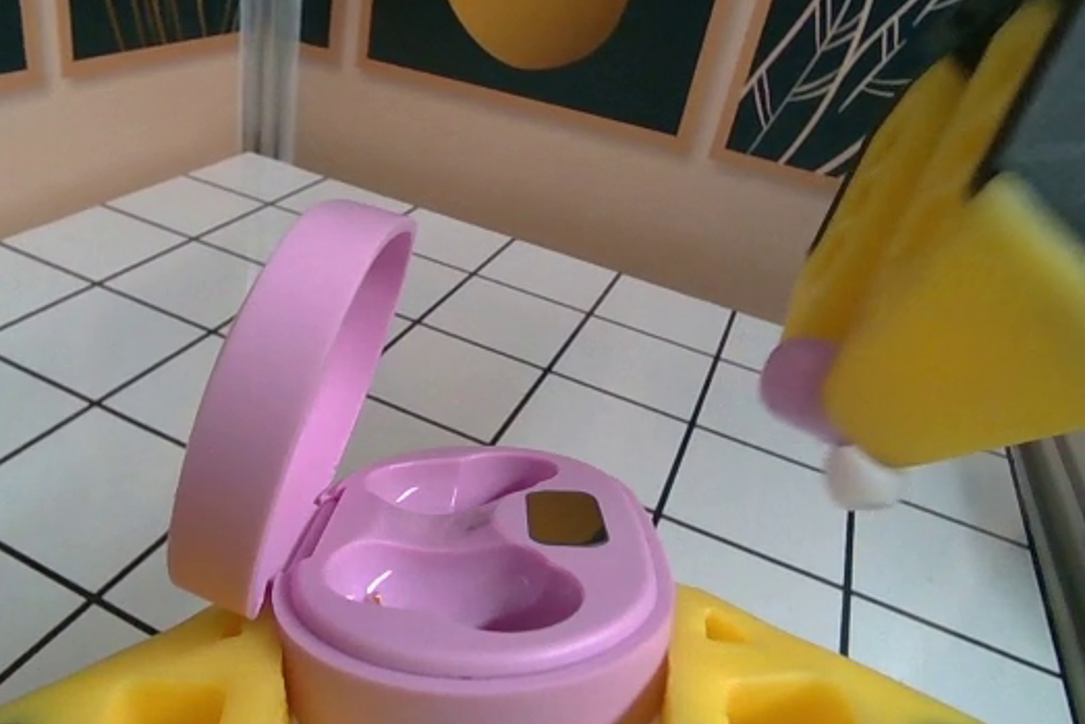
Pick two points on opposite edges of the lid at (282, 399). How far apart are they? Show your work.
True size ≈ 3.8 cm
Opposite edges: (205, 598), (359, 204)
Apparent size = √((359 - 205)² + (598 - 204)²) = 423 px
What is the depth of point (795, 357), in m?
0.127
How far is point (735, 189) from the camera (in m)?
0.707
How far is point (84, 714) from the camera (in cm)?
6.4
